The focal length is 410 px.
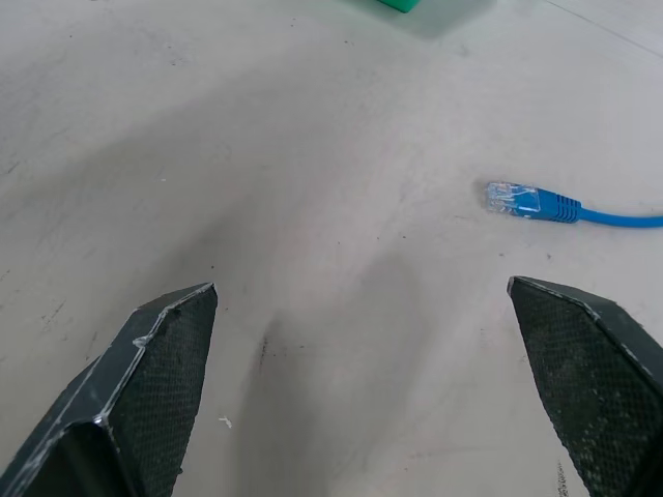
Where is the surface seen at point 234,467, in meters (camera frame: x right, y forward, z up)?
(-0.023, 0.104, -0.056)

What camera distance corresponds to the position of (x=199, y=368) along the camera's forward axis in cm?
8.8

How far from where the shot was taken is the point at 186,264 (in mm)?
130

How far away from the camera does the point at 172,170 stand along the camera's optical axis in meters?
0.149

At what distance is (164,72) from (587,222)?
0.618 feet

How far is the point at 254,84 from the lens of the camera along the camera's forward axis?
179 mm

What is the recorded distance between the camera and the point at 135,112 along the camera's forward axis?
6.33 inches

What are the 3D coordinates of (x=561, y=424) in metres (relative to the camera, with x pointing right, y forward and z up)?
(0.046, 0.079, -0.035)

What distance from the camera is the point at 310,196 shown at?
152 mm

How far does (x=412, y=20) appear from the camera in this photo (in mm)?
226

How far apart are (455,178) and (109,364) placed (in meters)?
0.145

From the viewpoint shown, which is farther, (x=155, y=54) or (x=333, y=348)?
(x=155, y=54)

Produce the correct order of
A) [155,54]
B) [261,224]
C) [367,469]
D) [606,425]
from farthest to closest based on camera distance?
[155,54], [261,224], [367,469], [606,425]

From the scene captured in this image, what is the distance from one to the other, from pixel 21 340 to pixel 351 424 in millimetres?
94

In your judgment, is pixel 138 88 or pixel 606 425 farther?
pixel 138 88

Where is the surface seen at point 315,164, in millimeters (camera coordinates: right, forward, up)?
(-4, 160, 33)

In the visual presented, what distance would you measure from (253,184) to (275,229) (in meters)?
0.021

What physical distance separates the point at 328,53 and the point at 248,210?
0.337ft

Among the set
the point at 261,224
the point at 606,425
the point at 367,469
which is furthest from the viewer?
the point at 261,224

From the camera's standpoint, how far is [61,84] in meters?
0.163

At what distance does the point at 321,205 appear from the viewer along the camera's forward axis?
0.151 metres

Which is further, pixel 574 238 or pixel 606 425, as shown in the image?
pixel 574 238
